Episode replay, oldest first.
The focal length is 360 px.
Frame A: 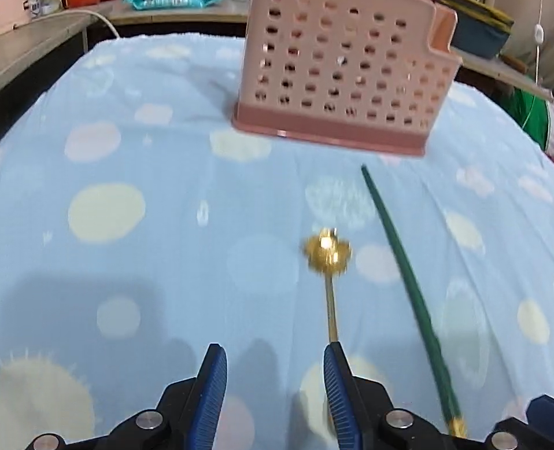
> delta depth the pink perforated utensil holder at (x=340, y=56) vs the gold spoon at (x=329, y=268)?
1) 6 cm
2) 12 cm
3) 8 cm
1) 6 cm
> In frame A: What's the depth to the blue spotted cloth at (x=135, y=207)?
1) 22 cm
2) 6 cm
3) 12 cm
1) 22 cm
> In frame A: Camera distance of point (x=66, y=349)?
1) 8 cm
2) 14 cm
2) 14 cm
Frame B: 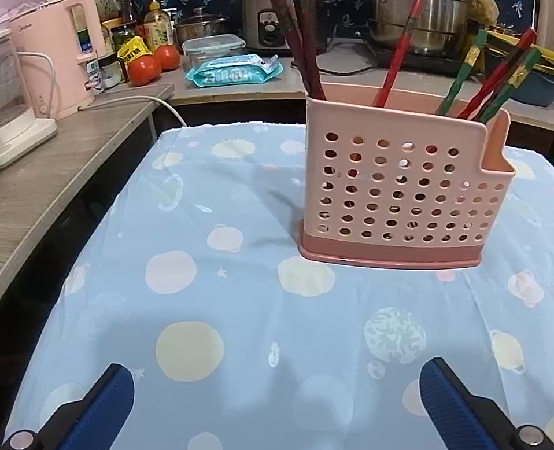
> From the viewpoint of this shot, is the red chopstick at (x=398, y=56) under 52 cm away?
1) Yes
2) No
1) Yes
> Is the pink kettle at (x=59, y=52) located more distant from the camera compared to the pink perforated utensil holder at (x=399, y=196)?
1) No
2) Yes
2) Yes
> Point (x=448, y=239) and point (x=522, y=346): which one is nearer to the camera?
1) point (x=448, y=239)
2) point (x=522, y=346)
2) point (x=522, y=346)
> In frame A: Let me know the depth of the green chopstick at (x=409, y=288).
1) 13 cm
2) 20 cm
2) 20 cm
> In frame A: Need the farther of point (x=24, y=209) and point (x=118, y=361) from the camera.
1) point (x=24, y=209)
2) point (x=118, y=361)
1) point (x=24, y=209)
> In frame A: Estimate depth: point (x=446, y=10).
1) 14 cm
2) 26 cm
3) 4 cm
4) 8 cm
2) 26 cm
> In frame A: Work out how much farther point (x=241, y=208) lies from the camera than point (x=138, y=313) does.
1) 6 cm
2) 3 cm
1) 6 cm
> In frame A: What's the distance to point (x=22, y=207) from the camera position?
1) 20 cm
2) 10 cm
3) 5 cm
1) 20 cm
